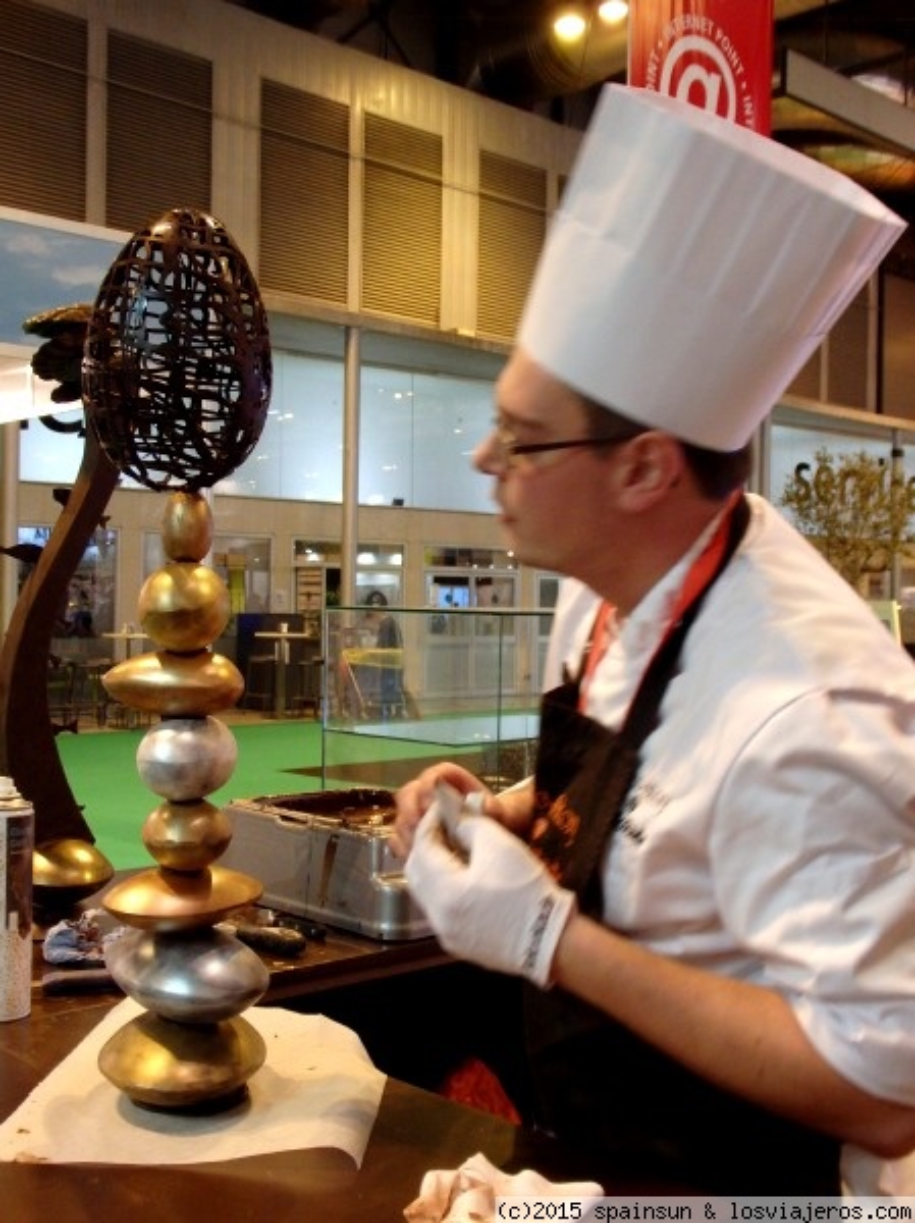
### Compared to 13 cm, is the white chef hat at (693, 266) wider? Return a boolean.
true

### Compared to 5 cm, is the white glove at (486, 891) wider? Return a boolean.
true

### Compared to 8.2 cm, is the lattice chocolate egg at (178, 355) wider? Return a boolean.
true

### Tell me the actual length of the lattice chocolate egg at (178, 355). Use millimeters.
281

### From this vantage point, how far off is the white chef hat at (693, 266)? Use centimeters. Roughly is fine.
166

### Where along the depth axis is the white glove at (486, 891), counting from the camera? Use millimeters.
1560

